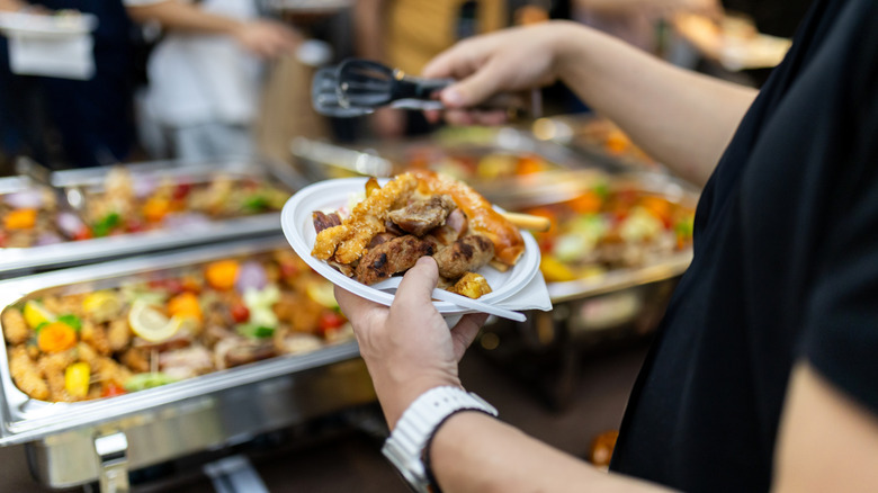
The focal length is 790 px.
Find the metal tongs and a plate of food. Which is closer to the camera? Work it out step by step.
Metal tongs: at (383, 90), depth ~ 83.7 cm
Plate of food: at (409, 232), depth ~ 66.3 cm
Compare the depths: 66.3 < 83.7
Answer: plate of food
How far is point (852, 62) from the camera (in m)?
0.464
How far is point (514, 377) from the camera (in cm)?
108.0
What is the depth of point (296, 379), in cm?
86.5
